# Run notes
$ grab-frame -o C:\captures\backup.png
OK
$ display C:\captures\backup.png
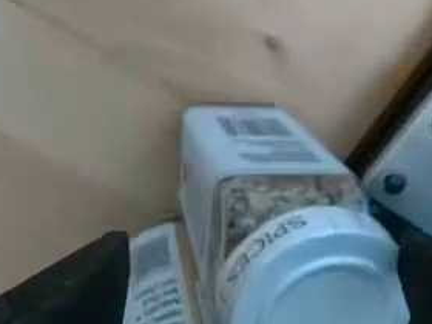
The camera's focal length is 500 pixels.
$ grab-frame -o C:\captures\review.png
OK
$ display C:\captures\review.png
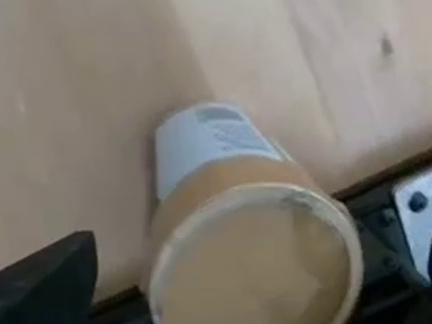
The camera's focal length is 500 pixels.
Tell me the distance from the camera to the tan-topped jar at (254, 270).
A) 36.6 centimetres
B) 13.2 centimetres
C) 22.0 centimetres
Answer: B) 13.2 centimetres
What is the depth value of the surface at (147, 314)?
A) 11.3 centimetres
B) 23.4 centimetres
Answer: B) 23.4 centimetres
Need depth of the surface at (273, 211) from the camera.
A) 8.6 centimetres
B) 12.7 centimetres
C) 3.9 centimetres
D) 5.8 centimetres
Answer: B) 12.7 centimetres
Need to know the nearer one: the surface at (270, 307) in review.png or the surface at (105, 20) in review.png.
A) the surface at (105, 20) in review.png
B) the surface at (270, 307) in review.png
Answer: B) the surface at (270, 307) in review.png
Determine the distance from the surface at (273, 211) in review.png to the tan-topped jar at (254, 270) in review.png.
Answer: 1.7 centimetres
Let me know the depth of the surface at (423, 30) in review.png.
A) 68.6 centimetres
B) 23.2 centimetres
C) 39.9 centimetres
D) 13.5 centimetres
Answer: B) 23.2 centimetres
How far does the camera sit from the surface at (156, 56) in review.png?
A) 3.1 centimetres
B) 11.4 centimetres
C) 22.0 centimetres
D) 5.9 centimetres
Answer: C) 22.0 centimetres
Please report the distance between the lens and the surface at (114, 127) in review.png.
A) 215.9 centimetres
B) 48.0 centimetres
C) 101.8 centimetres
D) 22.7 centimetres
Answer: D) 22.7 centimetres
